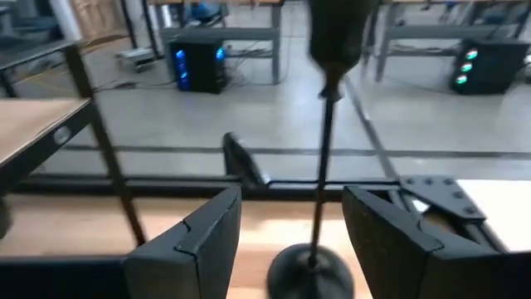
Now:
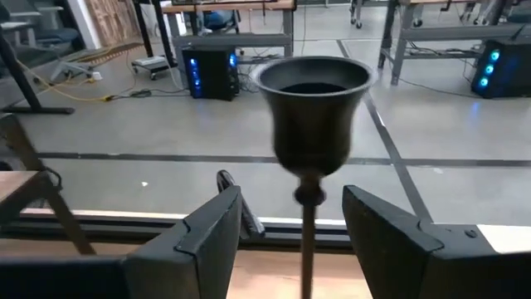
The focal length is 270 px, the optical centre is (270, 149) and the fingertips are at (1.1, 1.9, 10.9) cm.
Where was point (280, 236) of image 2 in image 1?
[284, 186]
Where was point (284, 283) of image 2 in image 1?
[291, 226]
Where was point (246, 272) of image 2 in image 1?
[256, 218]
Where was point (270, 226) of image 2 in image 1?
[275, 179]
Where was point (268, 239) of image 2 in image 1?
[273, 190]
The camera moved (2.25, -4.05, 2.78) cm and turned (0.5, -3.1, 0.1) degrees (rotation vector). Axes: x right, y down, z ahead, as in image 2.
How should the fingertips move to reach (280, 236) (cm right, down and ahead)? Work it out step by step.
In image 1: (284, 186)
Lens distortion: small
Corrected for the turn = (284, 186) rotated by (-0.5, 3.1, -0.1) degrees = (299, 189)
Shift in y = 189 - 236 = -47 px
Pixels from centre = 189 - 149 = 40 px
Depth = (focal length * move down - pixels from centre * move ahead) / shift = (270 * (-4.05) - 40 * 2.78) / (-47) = (-1093.5 - 111.2) / (-47) = -1204.7 / (-47) = 25.6 cm
Right of the camera = (x - centre x) * depth / focal length = (280 - 270) * 25.6 / 270 = 0.9 cm
Down from the camera = (y - centre y) * depth / focal length = (236 - 149) * 25.6 / 270 = 8.2 cm
From the fingertips = (right, down, depth) - fingertips = (0.9, 8.2, 25.6) - (1.1, 1.9, 10.9) = (-0.2, 6.3, 14.7) cm
If I closed now, would that point be between the fingertips? no
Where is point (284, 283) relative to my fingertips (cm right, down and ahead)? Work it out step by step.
In image 1: (291, 226)
Lens distortion: small
Corrected for the turn = (291, 226) rotated by (-0.5, 3.1, -0.1) degrees = (306, 229)
Shift in y = 229 - 283 = -54 px
Pixels from centre = 229 - 149 = 80 px
Depth = (focal length * move down - pixels from centre * move ahead) / shift = (270 * (-4.05) - 80 * 2.78) / (-54) = (-1093.5 - 222.4) / (-54) = -1315.9 / (-54) = 24.4 cm
Right of the camera = (x - centre x) * depth / focal length = (284 - 270) * 24.4 / 270 = 1.3 cm
Down from the camera = (y - centre y) * depth / focal length = (283 - 149) * 24.4 / 270 = 12.1 cm
From the fingertips = (right, down, depth) - fingertips = (1.3, 12.1, 24.4) - (1.1, 1.9, 10.9) = (0.2, 10.2, 13.5) cm
If I closed now, would that point be between the fingertips? no
